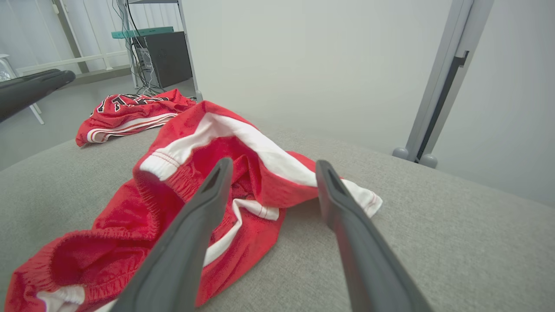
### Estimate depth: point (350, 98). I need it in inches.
24.1 in

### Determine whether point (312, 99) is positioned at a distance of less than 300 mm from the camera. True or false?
False

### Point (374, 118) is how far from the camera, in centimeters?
59.5 cm

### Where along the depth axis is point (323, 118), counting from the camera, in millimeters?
699 mm

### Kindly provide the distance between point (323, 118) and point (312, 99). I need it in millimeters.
71 mm

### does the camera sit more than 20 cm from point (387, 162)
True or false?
True

